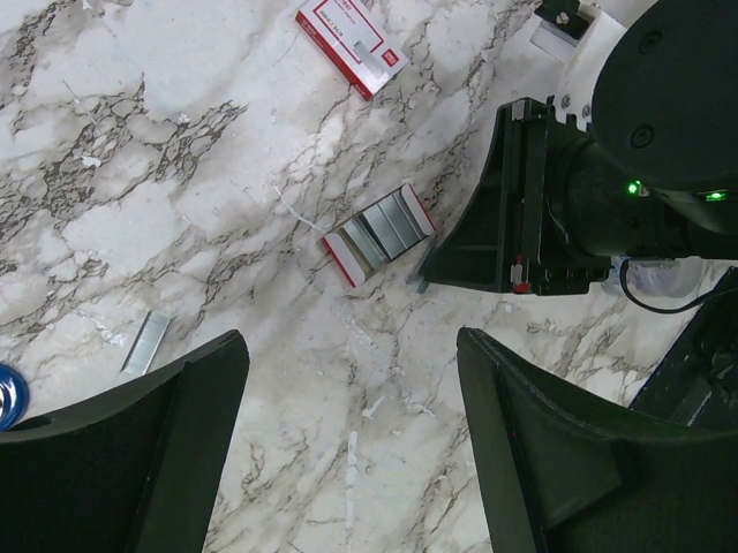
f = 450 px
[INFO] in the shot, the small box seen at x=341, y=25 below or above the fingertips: Above
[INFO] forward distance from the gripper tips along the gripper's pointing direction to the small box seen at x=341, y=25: 9.0 in
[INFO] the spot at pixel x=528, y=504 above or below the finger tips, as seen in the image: Below
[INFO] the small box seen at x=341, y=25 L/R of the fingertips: Left
